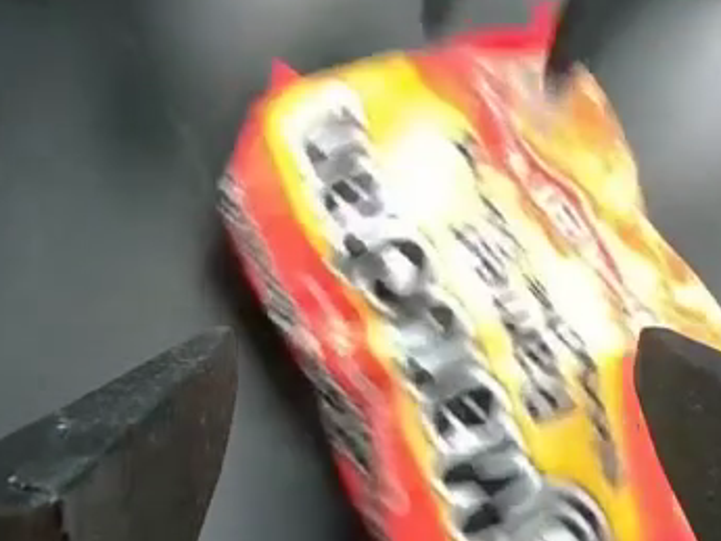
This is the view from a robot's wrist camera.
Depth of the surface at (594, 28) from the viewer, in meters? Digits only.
0.115
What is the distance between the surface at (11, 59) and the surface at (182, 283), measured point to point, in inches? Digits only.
2.6
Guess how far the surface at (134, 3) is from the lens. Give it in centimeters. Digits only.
17.4
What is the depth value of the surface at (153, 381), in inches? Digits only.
3.3
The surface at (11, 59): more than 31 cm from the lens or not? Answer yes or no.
No.
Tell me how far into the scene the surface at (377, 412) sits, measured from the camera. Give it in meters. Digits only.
0.116
